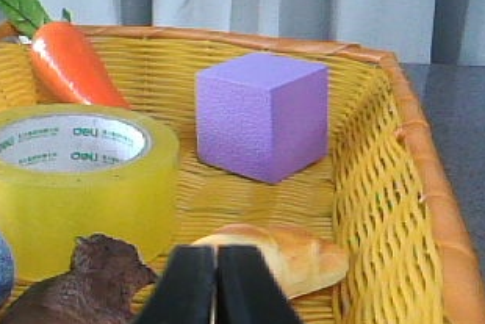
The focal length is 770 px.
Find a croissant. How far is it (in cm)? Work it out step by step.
Position in the image: (307, 263)
Opposite edges: (230, 224), (334, 283)
Size in the image = sqrt((334 - 230)^2 + (283 - 224)^2) = 120 px
Actual size: about 5.3 cm
Distance from the camera = focal length * actual size / size in the image = 770 * 5.3 / 120 = 34.0 cm
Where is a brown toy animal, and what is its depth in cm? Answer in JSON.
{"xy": [82, 304], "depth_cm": 28.4}
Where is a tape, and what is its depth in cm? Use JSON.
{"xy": [53, 174], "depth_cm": 34.2}
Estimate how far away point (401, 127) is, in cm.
41.1
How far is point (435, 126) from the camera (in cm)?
59.6
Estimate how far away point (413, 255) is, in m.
0.294
